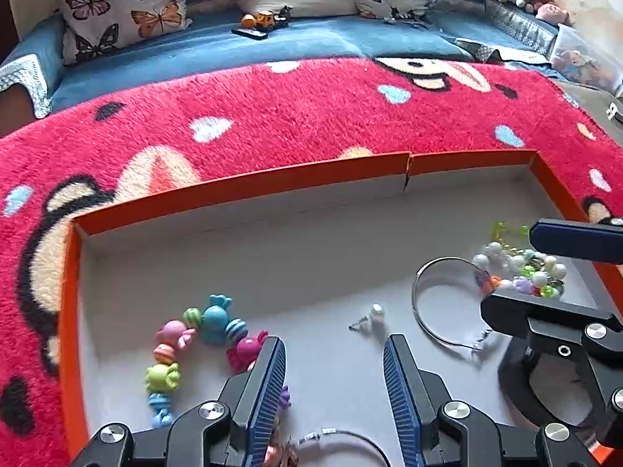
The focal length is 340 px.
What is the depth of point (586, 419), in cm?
13.6
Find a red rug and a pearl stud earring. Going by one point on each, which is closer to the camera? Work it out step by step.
Red rug: pixel (310, 110), depth ≈ 24.7 cm
Pearl stud earring: pixel (375, 314), depth ≈ 16.0 cm
Comparison: 16.0 < 24.7
Answer: pearl stud earring
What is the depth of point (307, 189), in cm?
17.6
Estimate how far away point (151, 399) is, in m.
0.113
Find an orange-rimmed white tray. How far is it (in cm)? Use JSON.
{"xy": [313, 244], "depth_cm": 17.6}
